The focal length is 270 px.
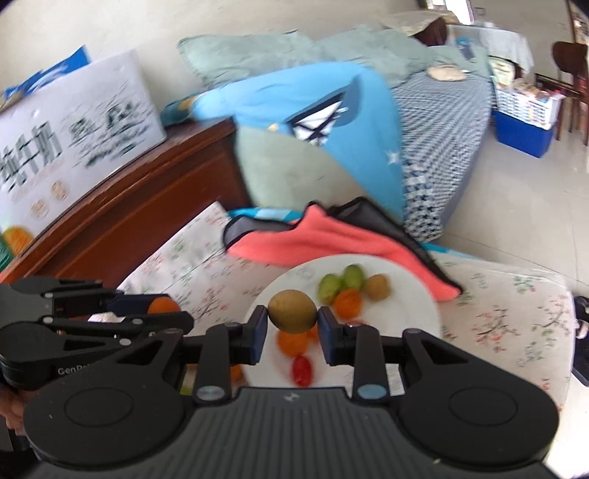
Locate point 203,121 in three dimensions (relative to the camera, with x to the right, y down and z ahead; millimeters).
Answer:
(-178, -257, 498)

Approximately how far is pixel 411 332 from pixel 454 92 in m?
1.17

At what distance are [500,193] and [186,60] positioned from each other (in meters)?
1.25

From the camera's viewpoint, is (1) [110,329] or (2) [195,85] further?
(2) [195,85]

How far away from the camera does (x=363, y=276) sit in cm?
29.1

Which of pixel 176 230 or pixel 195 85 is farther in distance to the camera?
pixel 195 85

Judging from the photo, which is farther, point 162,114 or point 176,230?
point 162,114

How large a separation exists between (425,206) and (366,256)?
19.1cm

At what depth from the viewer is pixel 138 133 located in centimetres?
39.9

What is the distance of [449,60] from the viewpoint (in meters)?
1.16

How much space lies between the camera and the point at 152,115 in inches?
16.38

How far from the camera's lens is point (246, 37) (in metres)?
0.74

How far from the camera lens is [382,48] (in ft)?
3.37

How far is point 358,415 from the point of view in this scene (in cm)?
4.6

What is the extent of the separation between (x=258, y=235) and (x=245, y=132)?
21.1cm

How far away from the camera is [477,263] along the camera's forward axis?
0.934ft

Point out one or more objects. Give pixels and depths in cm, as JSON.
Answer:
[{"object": "brownish-green fruit", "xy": [293, 310], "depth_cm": 14.0}, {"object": "red tomato", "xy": [302, 370], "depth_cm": 22.5}]

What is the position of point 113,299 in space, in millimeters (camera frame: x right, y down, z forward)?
(-146, 42, 189)
